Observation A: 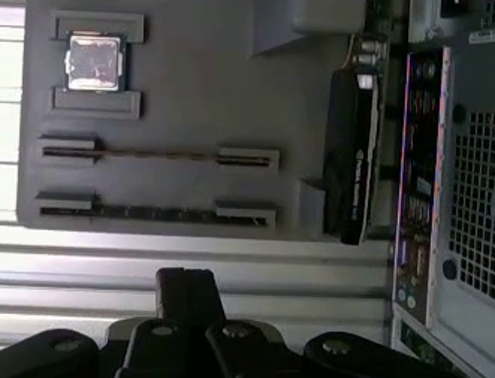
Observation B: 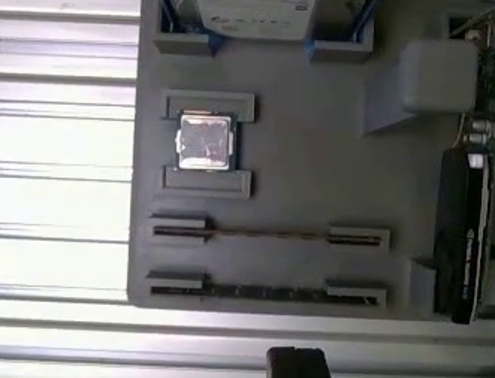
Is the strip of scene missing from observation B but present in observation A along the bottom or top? bottom
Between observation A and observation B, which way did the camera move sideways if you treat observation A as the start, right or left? left
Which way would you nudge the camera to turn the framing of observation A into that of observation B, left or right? left
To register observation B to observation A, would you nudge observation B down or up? up
